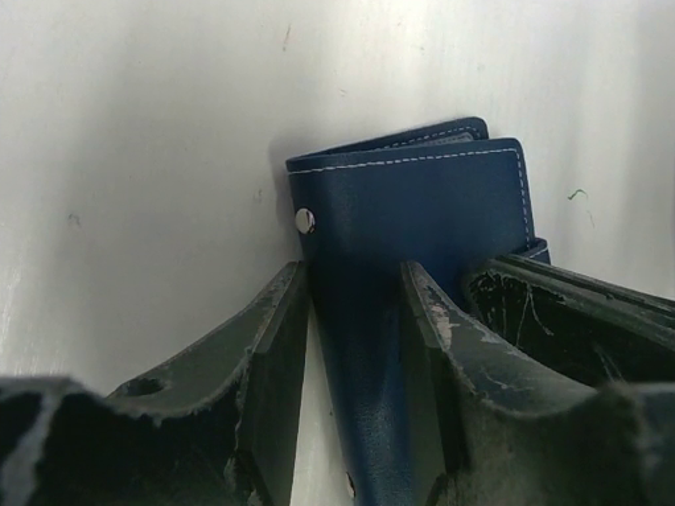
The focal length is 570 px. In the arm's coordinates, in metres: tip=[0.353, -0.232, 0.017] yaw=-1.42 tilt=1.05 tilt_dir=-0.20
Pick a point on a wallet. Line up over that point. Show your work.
Wallet: pixel (410, 196)
Where the gripper would land: (351, 274)
Offset right in the picture ≈ 0.016 m
Offset up in the picture ≈ 0.021 m
Picture right, in the arm's axes = (cos(yaw), sin(yaw)) = (cos(-1.42), sin(-1.42)) = (0.150, -0.989)
Picture up, in the arm's axes = (-sin(yaw), cos(yaw)) = (0.989, 0.150)
Move = offset right · picture right + offset up · picture up = 0.016 · (0.150, -0.989) + 0.021 · (0.989, 0.150) = (0.023, -0.013) m
Goal = tip + move = (0.353, -0.232) + (0.023, -0.013) = (0.376, -0.245) m
Length of the move = √(0.023² + (-0.013)²) = 0.026 m
Lined up already (within 0.02 m)? 0.026 ≥ 0.02, so no
